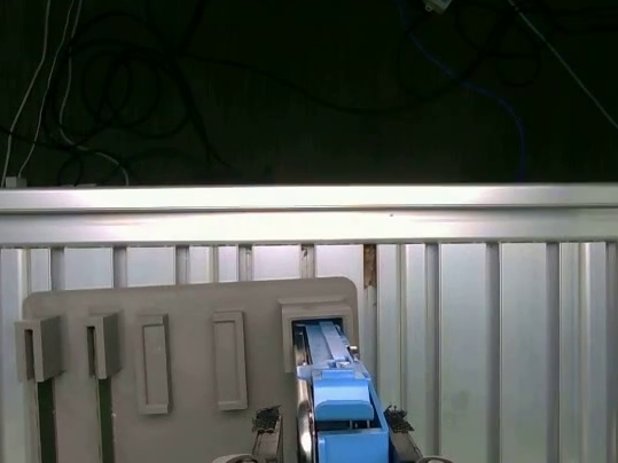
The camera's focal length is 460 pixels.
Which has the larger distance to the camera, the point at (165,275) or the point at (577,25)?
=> The point at (577,25).
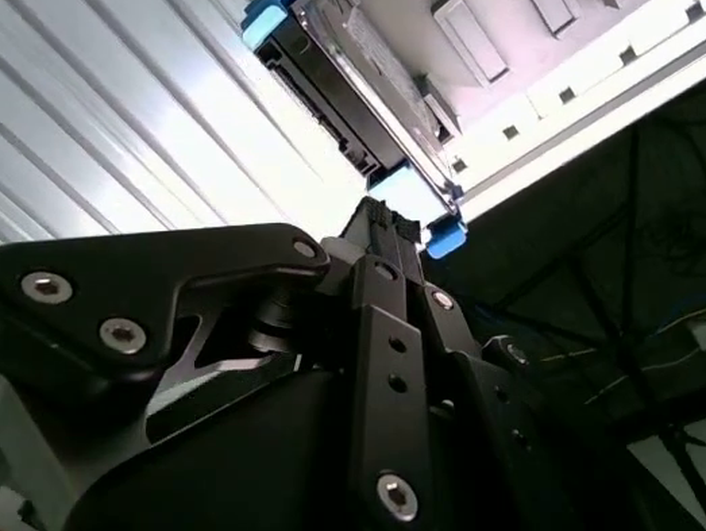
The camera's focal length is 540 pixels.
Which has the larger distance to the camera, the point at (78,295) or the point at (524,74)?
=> The point at (524,74).
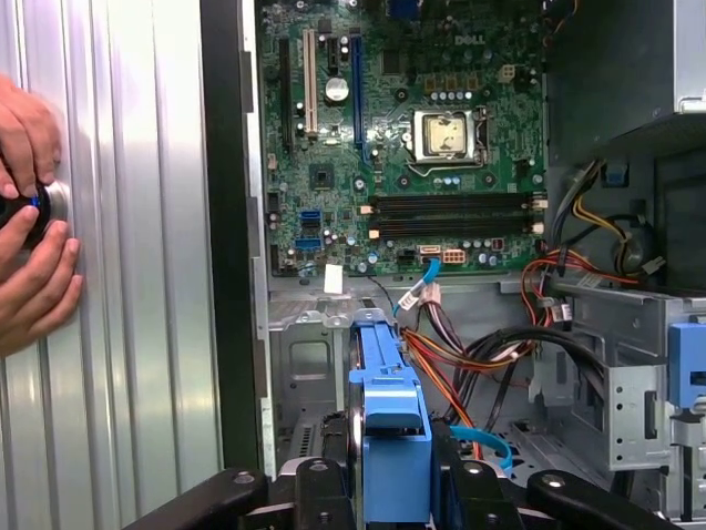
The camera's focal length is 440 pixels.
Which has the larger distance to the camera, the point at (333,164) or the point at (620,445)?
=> The point at (333,164).
